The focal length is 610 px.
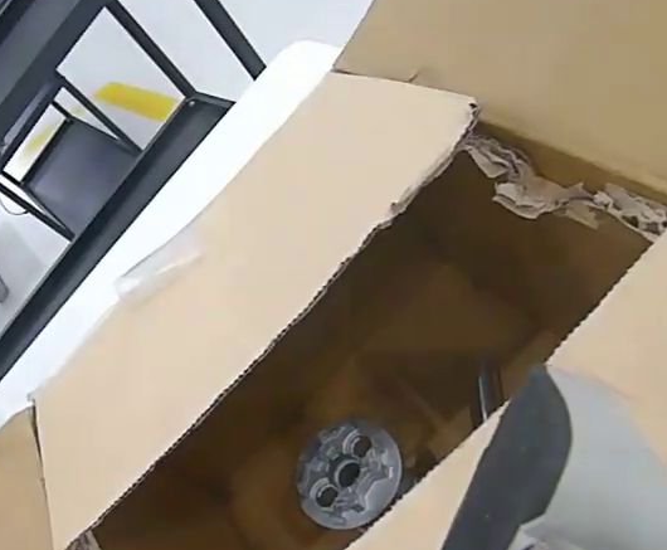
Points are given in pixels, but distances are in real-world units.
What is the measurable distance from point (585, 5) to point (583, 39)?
14mm

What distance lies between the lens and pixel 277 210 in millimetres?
276

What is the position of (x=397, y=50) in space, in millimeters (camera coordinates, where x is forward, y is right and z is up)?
(287, 26, 95)

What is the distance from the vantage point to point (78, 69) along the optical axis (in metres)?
2.748

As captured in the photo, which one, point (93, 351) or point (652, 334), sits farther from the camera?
point (93, 351)

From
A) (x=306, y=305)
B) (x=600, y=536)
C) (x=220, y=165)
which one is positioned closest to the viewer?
(x=600, y=536)

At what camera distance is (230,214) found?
29.4cm

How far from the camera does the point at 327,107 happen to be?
0.979ft

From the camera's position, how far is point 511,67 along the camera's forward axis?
241 millimetres

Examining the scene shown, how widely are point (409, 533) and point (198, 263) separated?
6.39 inches

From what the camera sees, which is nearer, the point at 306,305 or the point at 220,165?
the point at 306,305

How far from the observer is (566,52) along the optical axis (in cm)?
22.8

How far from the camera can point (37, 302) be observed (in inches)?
45.40

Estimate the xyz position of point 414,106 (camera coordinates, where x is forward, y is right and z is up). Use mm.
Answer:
(259, 30, 64)

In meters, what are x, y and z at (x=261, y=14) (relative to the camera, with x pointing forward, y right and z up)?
(2.093, -0.251, 0.841)

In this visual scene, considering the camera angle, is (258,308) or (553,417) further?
(258,308)

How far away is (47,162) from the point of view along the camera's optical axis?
184.3 cm

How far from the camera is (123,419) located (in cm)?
24.9

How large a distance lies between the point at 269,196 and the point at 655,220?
153 mm

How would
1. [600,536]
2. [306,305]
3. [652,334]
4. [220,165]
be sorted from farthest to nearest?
[220,165], [306,305], [652,334], [600,536]

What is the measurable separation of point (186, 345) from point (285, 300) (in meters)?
0.051

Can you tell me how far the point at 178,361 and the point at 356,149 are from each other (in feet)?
0.385

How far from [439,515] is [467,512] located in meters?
0.077
